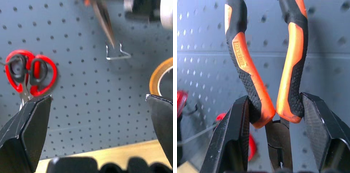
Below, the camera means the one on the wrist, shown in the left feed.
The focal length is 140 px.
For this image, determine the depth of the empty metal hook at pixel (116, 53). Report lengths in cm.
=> 27.5 centimetres or so.
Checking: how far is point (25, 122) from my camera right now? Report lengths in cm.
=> Looks like 6.8 centimetres.
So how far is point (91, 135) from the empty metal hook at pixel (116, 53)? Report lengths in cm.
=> It comes to 21.4 centimetres.
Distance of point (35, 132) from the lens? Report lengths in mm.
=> Depth: 74 millimetres.
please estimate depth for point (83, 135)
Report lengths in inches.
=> I'd estimate 14.2 inches.
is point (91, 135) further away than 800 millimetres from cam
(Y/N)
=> N
